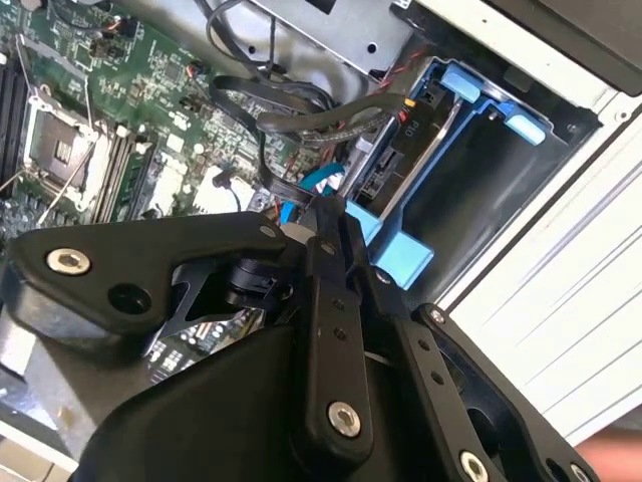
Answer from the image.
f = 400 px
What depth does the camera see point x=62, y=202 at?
39 centimeters

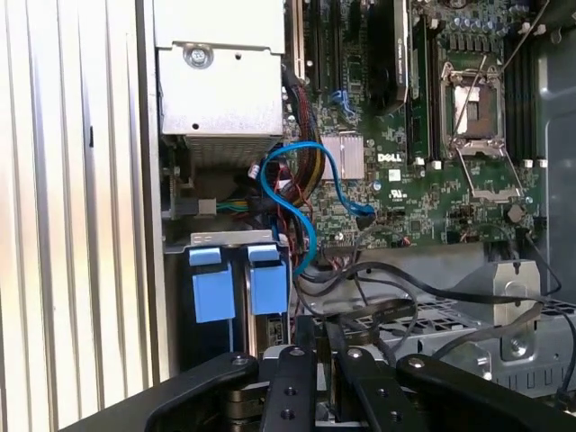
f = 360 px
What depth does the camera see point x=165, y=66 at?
17 centimeters

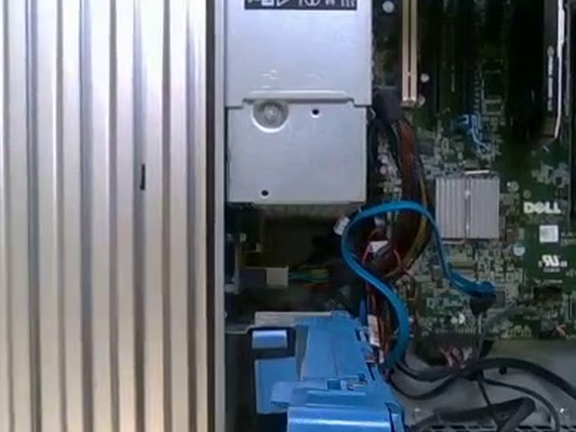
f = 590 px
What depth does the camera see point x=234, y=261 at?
29 centimeters

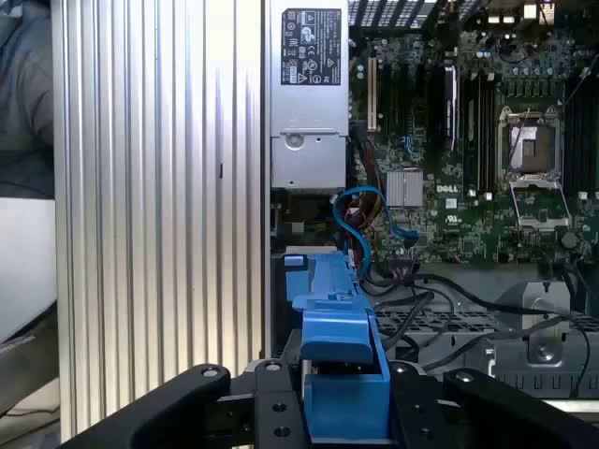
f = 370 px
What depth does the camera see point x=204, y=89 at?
47 centimeters

